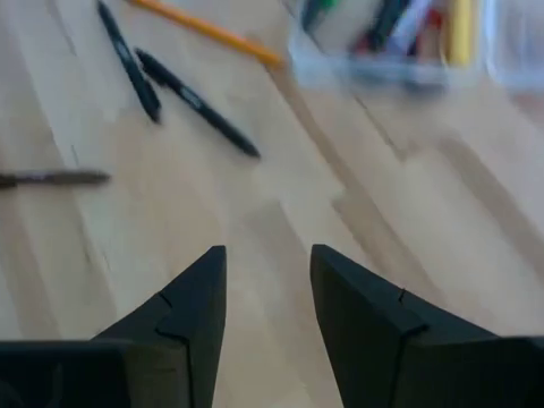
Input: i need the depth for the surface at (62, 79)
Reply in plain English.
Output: About 30.5 cm from the camera.
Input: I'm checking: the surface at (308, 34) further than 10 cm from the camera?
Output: yes
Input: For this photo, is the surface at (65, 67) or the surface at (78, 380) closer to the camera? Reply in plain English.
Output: The nearer one is the surface at (78, 380).
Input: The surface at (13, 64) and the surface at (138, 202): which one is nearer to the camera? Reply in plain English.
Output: I'd say the surface at (138, 202).
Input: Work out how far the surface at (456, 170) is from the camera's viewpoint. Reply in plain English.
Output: About 26.0 cm from the camera.
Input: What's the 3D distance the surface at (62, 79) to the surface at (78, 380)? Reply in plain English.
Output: ~34.2 cm
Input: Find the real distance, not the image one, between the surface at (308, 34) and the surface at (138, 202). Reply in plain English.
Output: Roughly 18.9 cm in a straight line.
